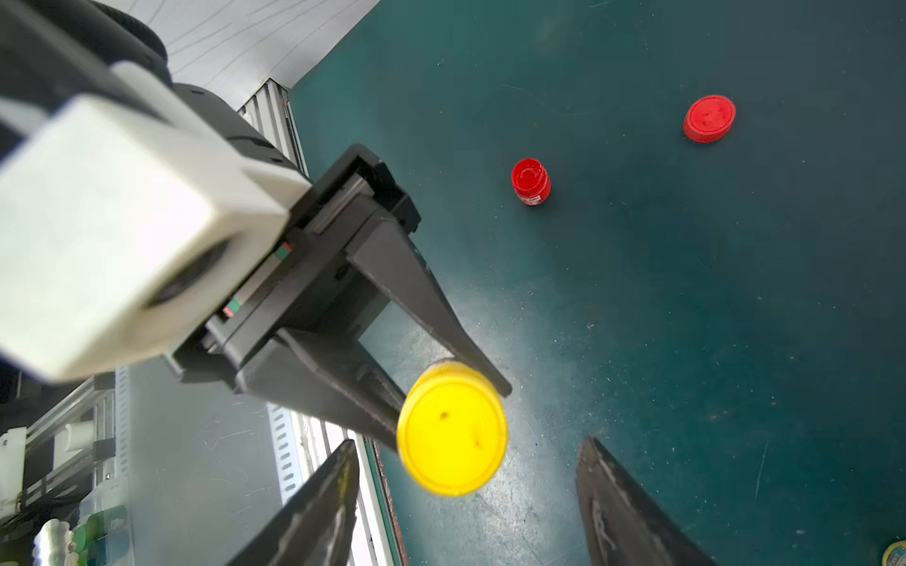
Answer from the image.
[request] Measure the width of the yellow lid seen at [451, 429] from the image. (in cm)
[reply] 3.1 cm
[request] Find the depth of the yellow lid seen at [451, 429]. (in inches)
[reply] 3.6 in
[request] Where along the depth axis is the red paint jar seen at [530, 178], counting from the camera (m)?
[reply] 0.299 m
